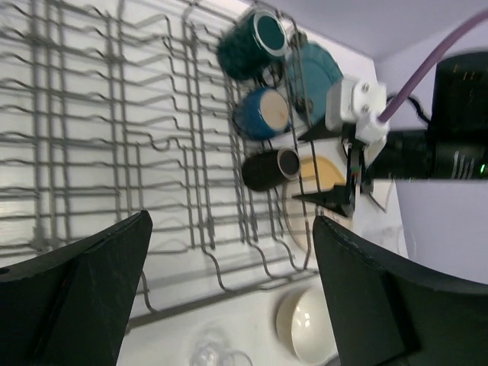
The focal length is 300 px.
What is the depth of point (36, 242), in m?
0.31
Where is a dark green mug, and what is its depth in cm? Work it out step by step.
Position in the image: (255, 43)
Endpoints: (221, 67), (280, 24)
Apparent size = √((280 − 221)² + (67 − 24)²) = 73 px
Real size ≈ 11.6 cm
Depth = focal length × real size / apparent size = 300 × 11.6 / 73 = 47.7 cm
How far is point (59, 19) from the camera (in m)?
0.36
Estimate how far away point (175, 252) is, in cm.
41.0
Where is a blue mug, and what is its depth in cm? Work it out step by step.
Position in the image: (261, 117)
Endpoints: (235, 128), (286, 102)
Apparent size = √((286 − 235)² + (128 − 102)²) = 57 px
Real size ≈ 9.1 cm
Depth = focal length × real size / apparent size = 300 × 9.1 / 57 = 47.9 cm
